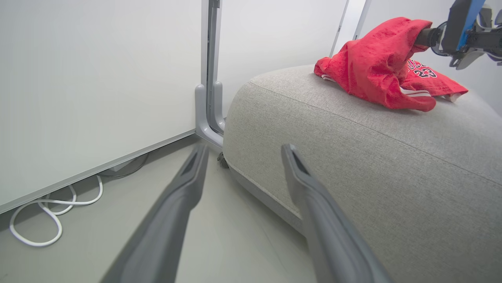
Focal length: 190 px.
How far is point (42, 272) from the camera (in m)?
0.344
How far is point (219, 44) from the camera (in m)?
0.632
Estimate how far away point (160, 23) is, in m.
0.467
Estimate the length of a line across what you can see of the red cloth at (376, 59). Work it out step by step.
True span ≈ 12.8 cm
Edges: (373, 102), (379, 25)
Span in the image = √((379 − 373)² + (102 − 25)²) = 77 px
